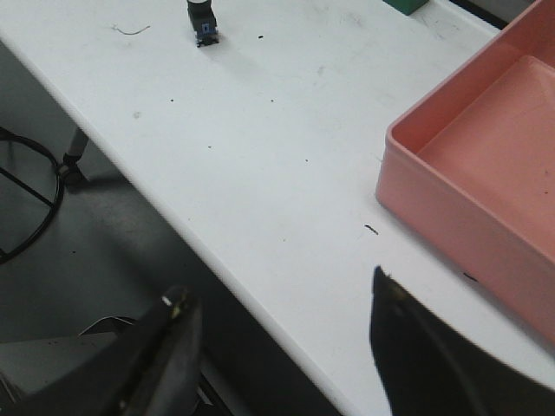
From the tips of the fingers, how far forward along the approach axis is the pink bin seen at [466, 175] in inches? Round it. Format: JSON
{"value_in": 13}

What's the sideways correction so the jaws line up with the pink bin in inches? Round it. Format: JSON Positive means right.
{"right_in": 8}

